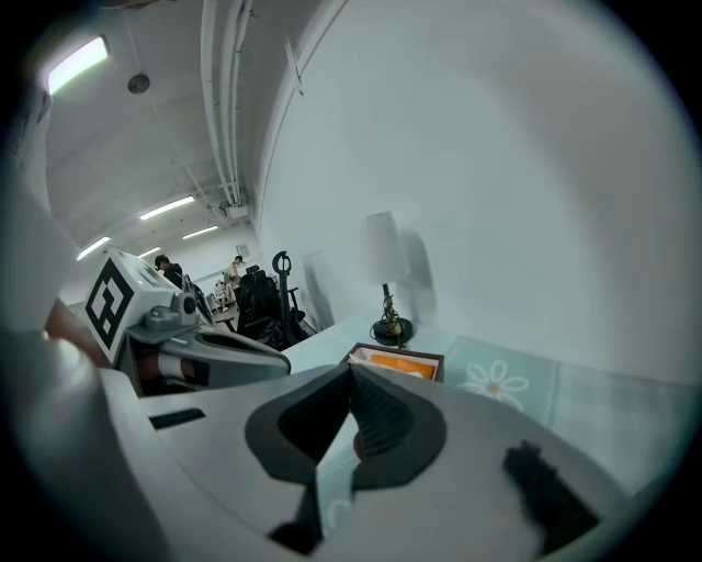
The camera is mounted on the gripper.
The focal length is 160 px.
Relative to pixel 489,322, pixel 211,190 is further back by 2506 mm.
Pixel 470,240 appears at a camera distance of 338 mm.
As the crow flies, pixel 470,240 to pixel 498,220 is 82 mm.
